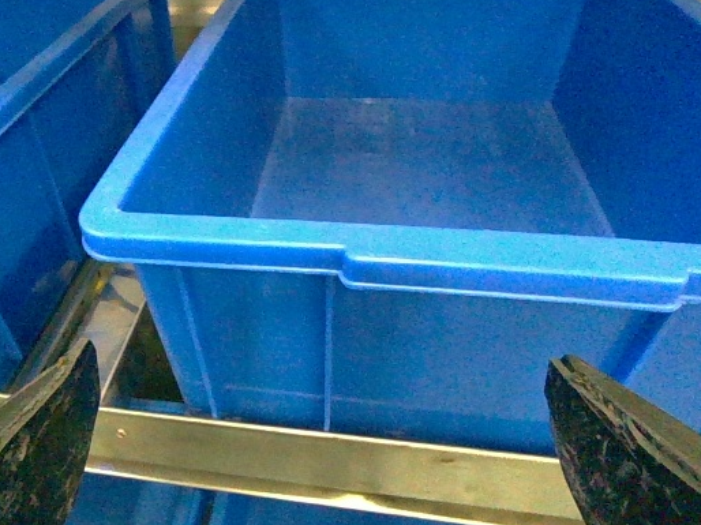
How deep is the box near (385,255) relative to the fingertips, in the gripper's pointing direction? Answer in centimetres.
9.6 cm
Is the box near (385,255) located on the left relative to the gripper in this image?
no
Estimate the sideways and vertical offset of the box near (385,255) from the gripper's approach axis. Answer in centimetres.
3.2 cm right, then 3.3 cm down
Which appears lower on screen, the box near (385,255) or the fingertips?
the fingertips
